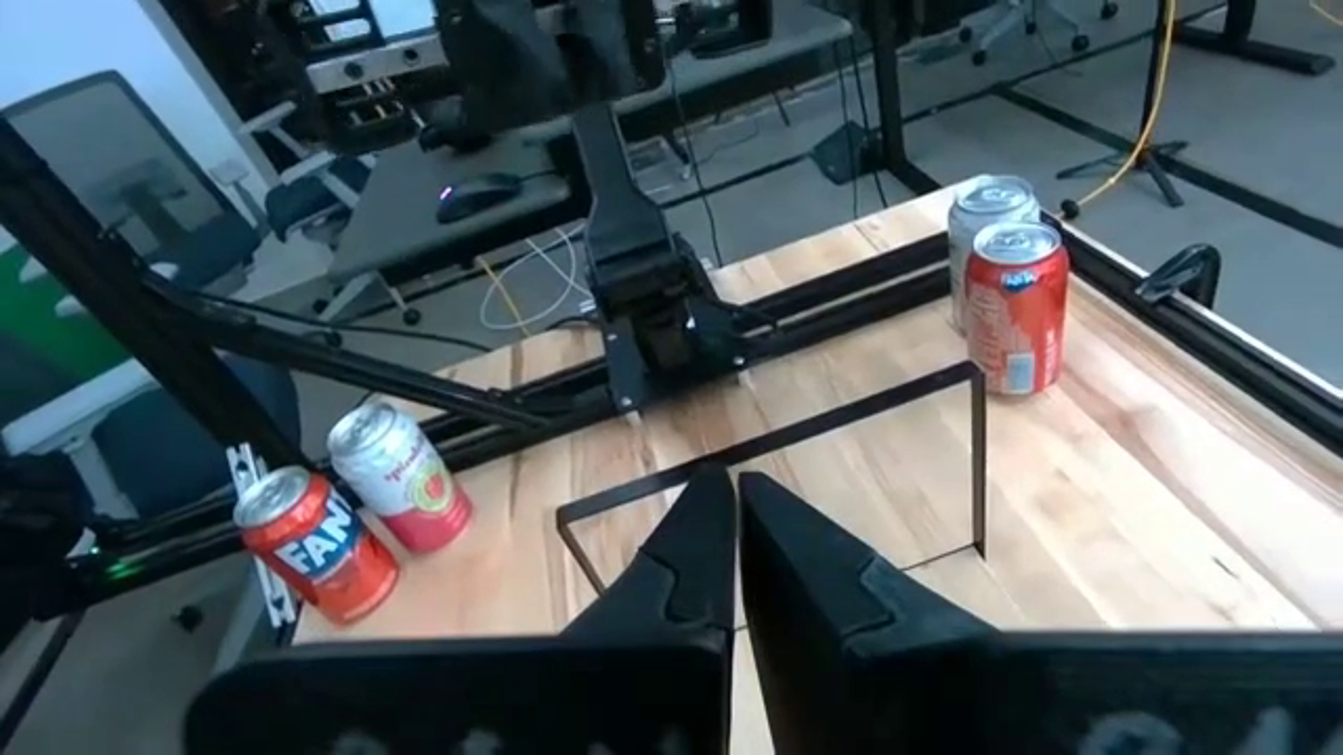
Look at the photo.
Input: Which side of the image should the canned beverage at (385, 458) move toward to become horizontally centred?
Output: Right
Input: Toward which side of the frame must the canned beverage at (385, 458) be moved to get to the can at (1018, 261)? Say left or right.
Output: Right
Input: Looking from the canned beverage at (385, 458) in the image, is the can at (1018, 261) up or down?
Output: Up
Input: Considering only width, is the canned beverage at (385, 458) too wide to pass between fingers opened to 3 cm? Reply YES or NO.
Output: YES
